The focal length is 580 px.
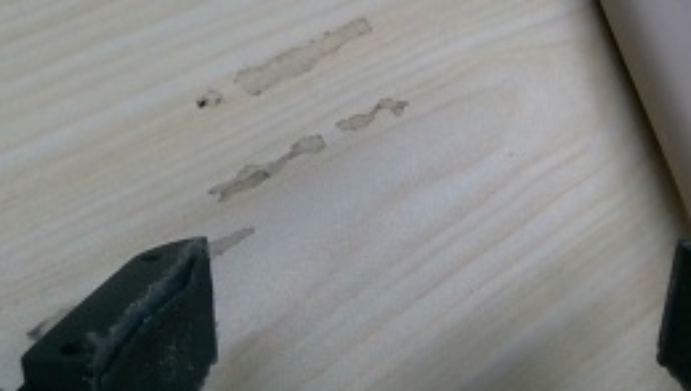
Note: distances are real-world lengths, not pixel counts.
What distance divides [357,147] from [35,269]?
0.074 meters

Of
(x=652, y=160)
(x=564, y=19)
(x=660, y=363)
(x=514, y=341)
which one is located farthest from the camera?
(x=564, y=19)

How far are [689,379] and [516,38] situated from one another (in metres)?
0.102

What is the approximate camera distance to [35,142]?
0.453 ft

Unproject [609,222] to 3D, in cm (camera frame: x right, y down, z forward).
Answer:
(6.3, 0.6, 13.2)

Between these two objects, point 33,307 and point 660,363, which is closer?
point 660,363

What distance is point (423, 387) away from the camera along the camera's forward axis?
11.4cm

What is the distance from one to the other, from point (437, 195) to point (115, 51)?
0.088 metres

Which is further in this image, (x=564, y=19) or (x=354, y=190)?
(x=564, y=19)

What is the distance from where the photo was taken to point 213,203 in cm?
13.2

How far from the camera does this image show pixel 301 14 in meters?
0.158

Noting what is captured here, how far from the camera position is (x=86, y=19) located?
0.155 m

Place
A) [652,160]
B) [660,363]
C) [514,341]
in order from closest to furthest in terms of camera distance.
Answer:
[660,363], [514,341], [652,160]

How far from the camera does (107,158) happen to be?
13.7 centimetres

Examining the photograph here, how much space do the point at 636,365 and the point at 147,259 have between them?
9.9 centimetres

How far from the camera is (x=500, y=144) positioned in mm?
141

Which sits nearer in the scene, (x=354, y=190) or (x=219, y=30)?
(x=354, y=190)

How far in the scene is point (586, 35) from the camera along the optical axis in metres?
0.158

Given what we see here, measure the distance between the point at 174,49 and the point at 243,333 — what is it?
7.6 centimetres

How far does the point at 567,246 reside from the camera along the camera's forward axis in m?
0.129

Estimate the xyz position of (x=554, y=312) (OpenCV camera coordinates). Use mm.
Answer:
(46, 25, 121)

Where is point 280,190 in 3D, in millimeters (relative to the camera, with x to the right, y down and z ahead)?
(-15, -1, 134)
